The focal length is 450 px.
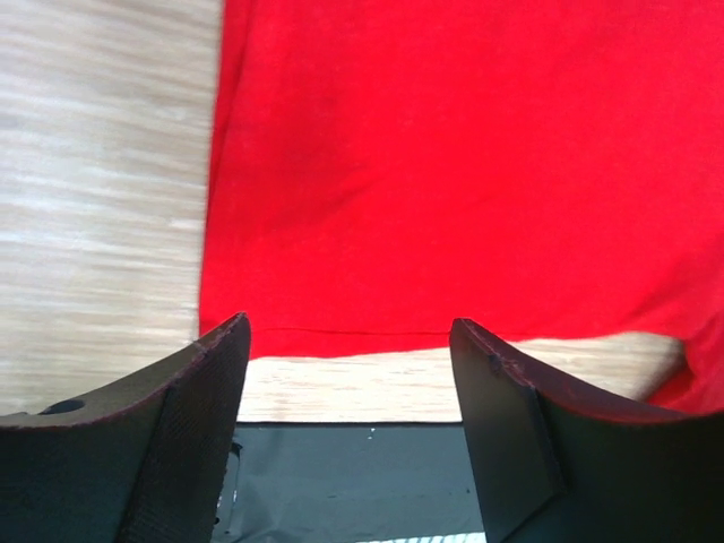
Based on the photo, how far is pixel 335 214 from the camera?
0.235 metres

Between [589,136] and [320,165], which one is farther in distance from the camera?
[589,136]

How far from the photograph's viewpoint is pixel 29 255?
20.4 cm

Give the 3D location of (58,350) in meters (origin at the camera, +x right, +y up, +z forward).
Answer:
(-0.155, -0.039, 0.223)

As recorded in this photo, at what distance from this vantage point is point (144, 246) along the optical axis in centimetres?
21.7

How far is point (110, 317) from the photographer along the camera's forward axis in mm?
224

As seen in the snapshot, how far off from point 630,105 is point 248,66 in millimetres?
217

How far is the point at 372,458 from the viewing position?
30.4 cm

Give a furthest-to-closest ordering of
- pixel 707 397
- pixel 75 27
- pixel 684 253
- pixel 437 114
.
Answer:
pixel 707 397 > pixel 684 253 > pixel 437 114 > pixel 75 27

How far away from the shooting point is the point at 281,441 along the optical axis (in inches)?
11.01

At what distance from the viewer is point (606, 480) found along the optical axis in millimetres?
60

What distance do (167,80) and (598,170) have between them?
242 mm

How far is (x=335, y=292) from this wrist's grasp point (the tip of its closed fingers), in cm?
10.4

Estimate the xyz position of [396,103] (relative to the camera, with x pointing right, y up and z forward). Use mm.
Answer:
(17, 86, 222)

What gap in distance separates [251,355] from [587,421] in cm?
21.3

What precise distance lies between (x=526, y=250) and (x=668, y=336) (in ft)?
0.545

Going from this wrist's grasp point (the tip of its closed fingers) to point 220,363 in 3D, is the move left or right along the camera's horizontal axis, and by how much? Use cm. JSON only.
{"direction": "left", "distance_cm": 3.4}

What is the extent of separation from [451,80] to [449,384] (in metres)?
0.190

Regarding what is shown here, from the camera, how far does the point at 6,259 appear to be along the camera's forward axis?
0.663 ft

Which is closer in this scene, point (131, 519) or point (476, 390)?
point (131, 519)

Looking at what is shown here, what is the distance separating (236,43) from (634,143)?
23.3cm

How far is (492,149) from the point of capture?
0.804 feet

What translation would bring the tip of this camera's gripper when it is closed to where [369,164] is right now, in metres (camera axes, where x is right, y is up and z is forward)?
(0.007, 0.075, 0.081)

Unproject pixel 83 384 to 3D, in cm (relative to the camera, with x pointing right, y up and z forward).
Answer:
(-14.8, -5.8, 23.3)

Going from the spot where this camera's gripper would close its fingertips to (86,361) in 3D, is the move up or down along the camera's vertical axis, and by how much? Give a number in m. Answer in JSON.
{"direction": "down", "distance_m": 0.027}

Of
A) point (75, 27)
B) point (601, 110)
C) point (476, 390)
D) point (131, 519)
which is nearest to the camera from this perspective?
point (131, 519)

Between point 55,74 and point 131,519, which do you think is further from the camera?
point 55,74
